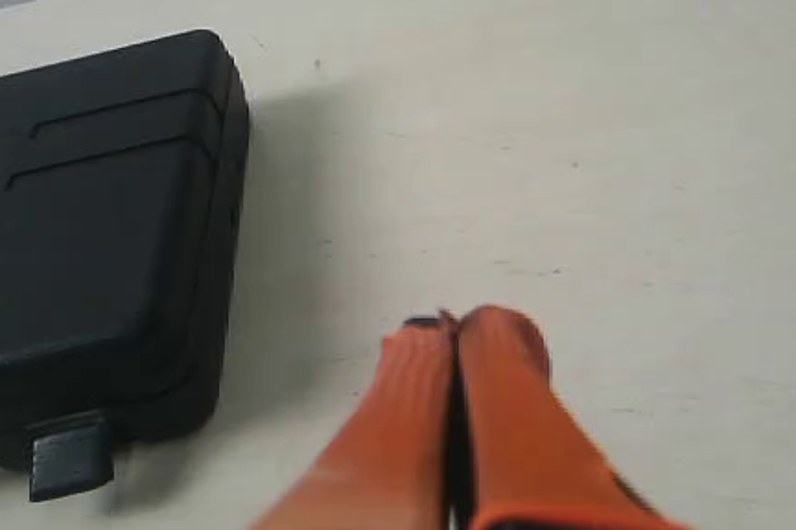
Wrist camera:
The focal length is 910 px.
Given the gripper's current pointing direction, how far ahead of the fingertips is the black tool case @ (56, 203)?
[a] 114 millimetres
[b] 234 millimetres
[c] 55 millimetres
[b]
To get my fingers lined up with the black tool case @ (56, 203), which way and how far do I move sideways?
[a] right: 159 millimetres
[b] left: 159 millimetres
[b]
